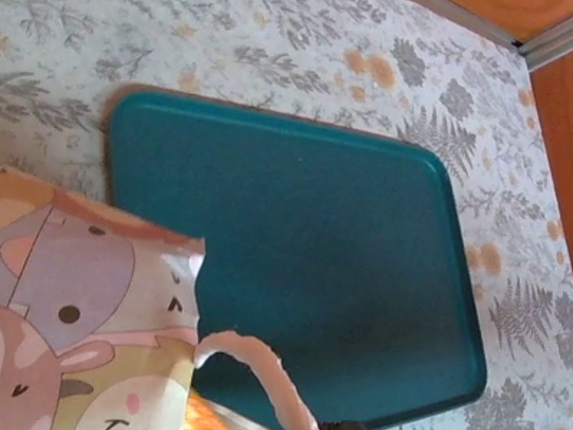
- point (506, 78) camera depth: 803 mm
- dist point (542, 275) to point (305, 308): 412 mm
- distant one of point (305, 308), point (542, 275): point (542, 275)
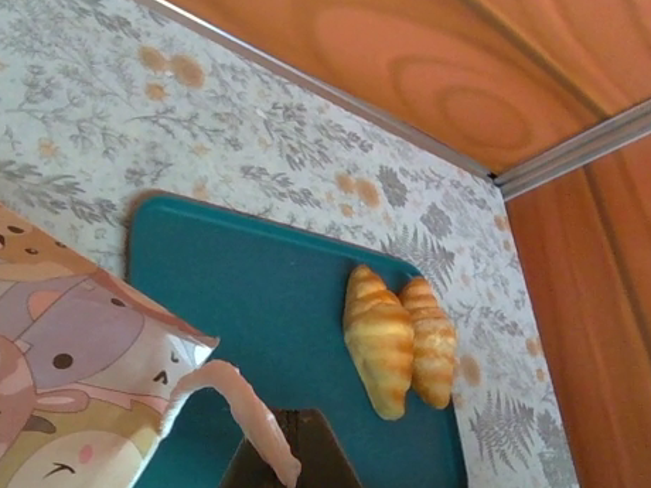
- point (229, 303) camera depth: 472 mm
- dist point (119, 227) to point (387, 113): 490 mm
- distant one of point (491, 84), point (101, 181): point (491, 84)
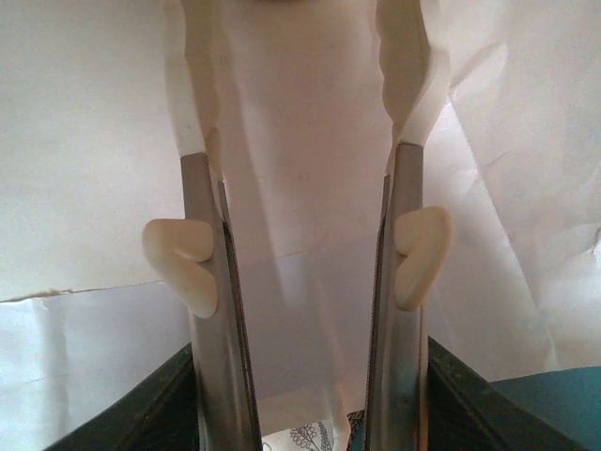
- point (510, 64) camera depth: 218 mm
- dist point (156, 325) to point (480, 365): 155 mm
- distant one of point (456, 366), point (156, 325): point (156, 325)
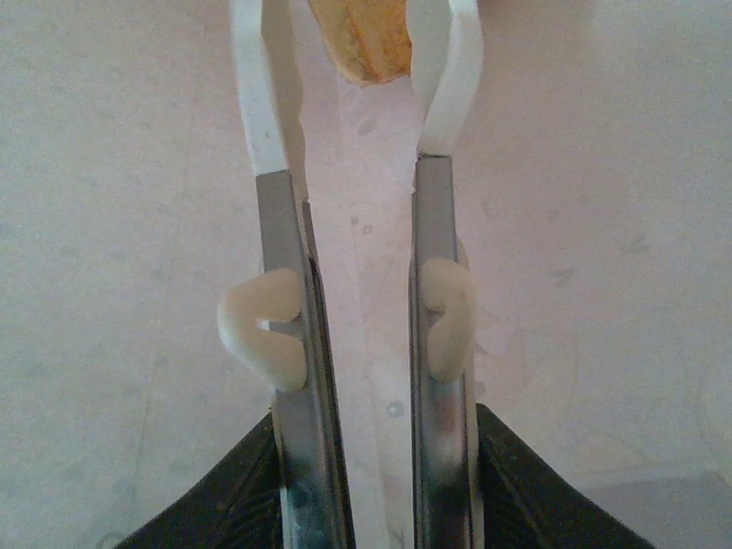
- point (395, 246) camera depth: 196 mm
- dist point (432, 312) to point (623, 438): 90 mm
- distant one of point (432, 312), point (623, 438): point (623, 438)
